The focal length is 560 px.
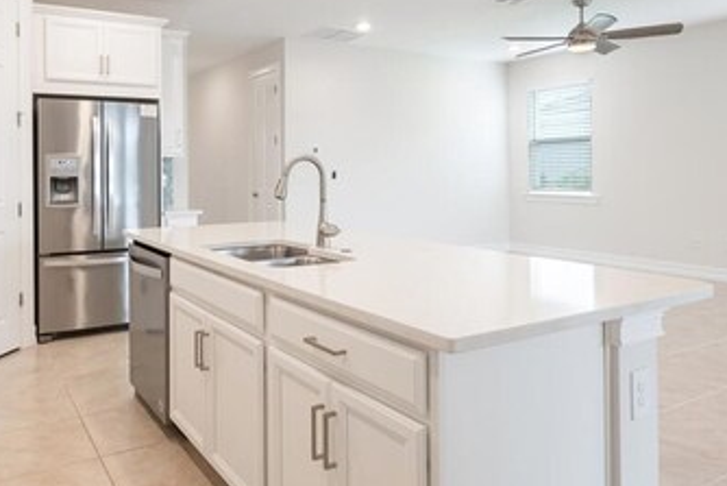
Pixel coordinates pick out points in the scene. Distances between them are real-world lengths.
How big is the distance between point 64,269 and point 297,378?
9.08 ft

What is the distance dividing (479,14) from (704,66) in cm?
254

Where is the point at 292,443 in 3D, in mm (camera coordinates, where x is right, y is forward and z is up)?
(-222, 1667, -562)

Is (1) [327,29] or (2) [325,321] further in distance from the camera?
(1) [327,29]

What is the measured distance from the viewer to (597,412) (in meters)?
1.56

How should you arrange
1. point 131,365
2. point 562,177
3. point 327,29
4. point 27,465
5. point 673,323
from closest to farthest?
point 27,465 < point 131,365 < point 673,323 < point 327,29 < point 562,177

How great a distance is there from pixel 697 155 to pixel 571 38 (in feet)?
7.98

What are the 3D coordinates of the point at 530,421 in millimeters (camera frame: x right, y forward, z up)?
(345, 1408, -384)

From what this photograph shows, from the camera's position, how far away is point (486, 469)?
52.3 inches

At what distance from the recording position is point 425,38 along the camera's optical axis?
21.4 feet

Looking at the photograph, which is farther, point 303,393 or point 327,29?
point 327,29

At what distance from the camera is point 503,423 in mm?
1357

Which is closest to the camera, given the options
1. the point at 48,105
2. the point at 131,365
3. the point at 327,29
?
the point at 131,365

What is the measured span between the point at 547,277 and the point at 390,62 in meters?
5.87

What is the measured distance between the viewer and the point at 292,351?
165 cm

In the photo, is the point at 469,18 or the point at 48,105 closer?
the point at 48,105

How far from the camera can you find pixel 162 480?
2220 millimetres

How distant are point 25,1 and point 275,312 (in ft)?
10.1

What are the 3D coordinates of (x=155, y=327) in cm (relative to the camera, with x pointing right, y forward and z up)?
(-98, 251, -39)

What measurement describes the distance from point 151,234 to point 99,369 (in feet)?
3.76

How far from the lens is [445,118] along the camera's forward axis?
7.76 metres

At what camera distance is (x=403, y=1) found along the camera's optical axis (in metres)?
5.07

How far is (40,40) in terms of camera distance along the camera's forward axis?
3396 mm
